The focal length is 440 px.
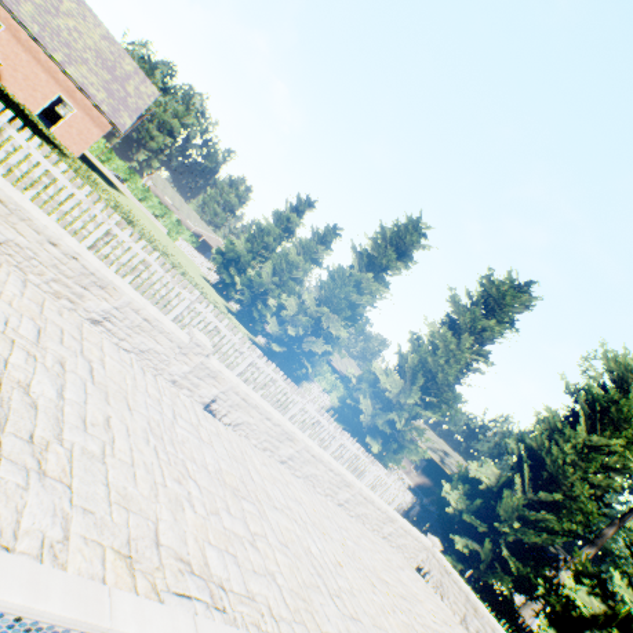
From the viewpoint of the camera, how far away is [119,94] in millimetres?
31510

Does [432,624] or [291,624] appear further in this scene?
[432,624]

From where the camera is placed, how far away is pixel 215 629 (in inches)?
144

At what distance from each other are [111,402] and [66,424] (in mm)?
1153

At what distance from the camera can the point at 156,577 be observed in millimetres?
3647

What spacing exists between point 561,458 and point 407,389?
6465 mm

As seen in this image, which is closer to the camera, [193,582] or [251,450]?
[193,582]

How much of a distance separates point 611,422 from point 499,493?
15.6 feet

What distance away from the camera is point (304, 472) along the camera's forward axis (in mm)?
10197

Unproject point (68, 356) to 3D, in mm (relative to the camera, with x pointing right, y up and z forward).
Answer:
(-3046, -498, 5540)

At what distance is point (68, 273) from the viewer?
6.58m

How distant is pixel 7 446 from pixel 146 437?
213cm

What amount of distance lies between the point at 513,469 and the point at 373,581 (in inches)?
401

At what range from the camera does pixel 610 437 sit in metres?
15.3

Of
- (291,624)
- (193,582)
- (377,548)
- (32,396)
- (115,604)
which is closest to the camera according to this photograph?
(115,604)

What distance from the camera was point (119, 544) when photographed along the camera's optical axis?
11.8 ft

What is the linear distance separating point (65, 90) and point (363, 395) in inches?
1062

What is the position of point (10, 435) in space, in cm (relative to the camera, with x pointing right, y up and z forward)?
(-243, -95, 359)

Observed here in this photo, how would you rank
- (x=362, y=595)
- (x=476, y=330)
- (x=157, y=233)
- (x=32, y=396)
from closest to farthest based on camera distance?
(x=32, y=396), (x=362, y=595), (x=476, y=330), (x=157, y=233)

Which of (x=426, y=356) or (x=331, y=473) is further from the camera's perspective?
(x=426, y=356)

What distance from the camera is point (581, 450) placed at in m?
15.3

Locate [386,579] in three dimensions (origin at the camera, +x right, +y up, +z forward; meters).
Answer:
(1.56, -5.77, 9.53)

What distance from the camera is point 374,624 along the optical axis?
683 cm
